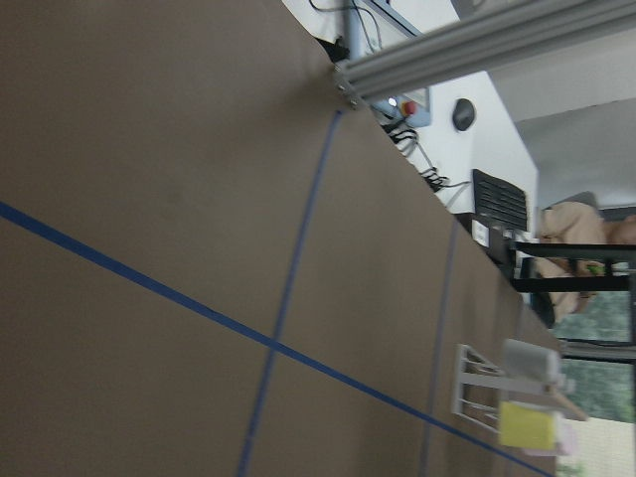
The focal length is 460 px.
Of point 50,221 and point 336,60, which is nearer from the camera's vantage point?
point 50,221

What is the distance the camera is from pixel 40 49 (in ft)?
1.216

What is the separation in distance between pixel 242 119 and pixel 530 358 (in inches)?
26.45

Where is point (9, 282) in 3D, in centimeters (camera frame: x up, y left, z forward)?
(-3.1, 23.1, 34.4)

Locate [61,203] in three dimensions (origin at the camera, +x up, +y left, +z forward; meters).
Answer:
(0.031, 0.209, 0.375)

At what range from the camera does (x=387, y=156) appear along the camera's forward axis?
2.517 feet

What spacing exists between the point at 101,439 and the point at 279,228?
28.8 cm

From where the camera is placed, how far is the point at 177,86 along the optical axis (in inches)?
18.39

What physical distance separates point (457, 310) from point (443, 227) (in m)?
0.170

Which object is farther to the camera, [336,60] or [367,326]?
[336,60]

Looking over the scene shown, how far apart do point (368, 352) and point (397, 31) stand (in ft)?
2.217

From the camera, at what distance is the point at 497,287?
1098 millimetres

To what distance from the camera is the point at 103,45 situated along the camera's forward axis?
411 millimetres

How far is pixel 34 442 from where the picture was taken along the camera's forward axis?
0.348 metres

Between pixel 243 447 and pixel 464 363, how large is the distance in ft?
1.843

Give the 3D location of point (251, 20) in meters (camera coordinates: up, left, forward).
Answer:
(0.263, 0.079, 0.550)

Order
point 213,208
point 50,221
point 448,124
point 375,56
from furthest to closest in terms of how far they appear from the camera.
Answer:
point 448,124, point 375,56, point 213,208, point 50,221

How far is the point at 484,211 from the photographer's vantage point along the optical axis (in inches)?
51.80

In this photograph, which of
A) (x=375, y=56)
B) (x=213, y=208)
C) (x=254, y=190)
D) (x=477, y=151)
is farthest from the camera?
(x=477, y=151)

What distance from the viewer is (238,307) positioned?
1.666 ft

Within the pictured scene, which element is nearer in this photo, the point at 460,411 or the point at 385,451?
the point at 385,451

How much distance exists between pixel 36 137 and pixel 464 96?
3.887 feet

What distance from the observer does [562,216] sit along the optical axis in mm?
2228
